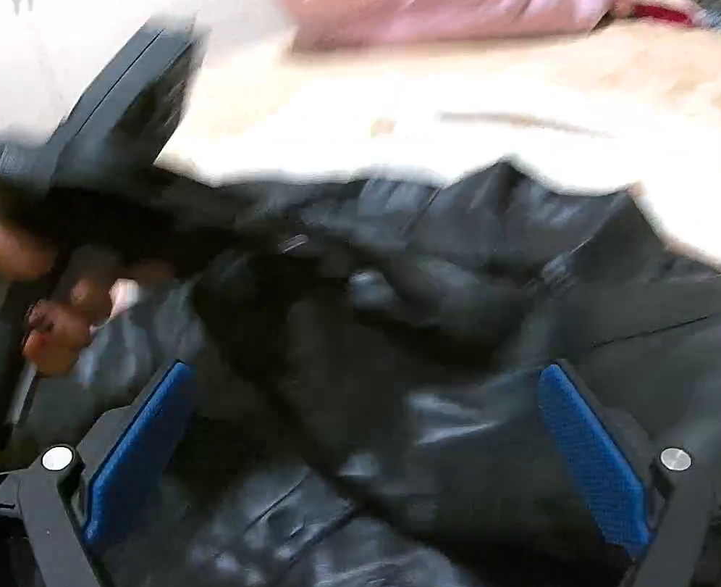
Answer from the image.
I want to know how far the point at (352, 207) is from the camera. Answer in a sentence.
The depth is 33.2 centimetres.
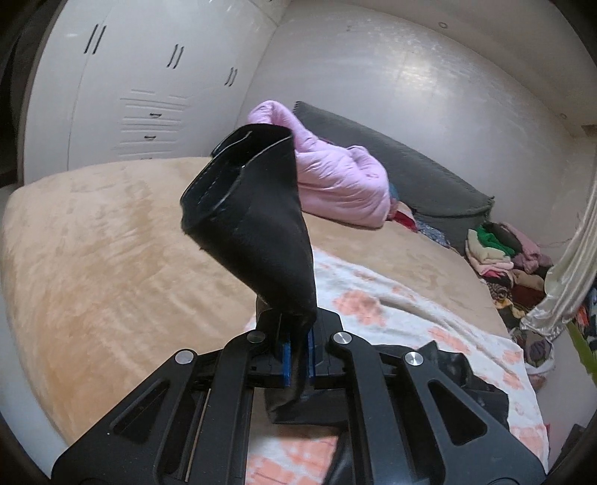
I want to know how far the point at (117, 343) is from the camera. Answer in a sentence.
The depth is 22.0 centimetres.
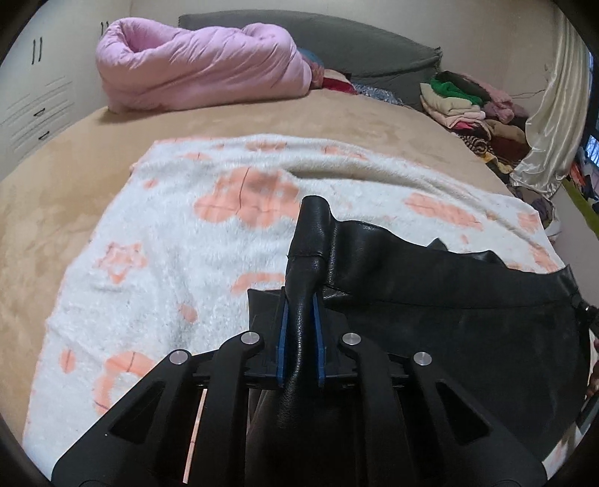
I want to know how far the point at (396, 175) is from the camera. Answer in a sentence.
The depth is 36.7 centimetres.
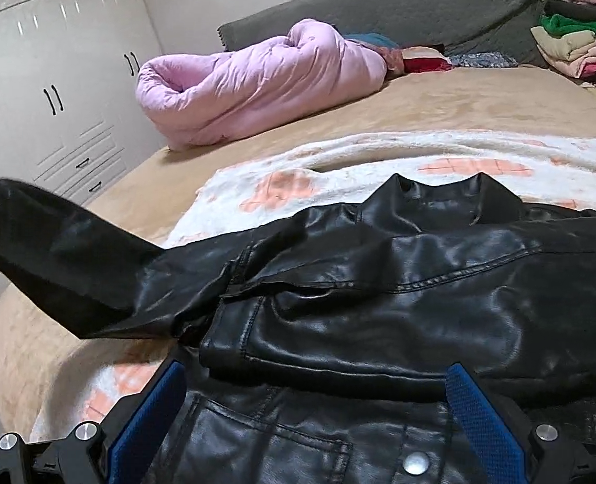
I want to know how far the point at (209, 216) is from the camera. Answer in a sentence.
The depth is 53.7 centimetres.
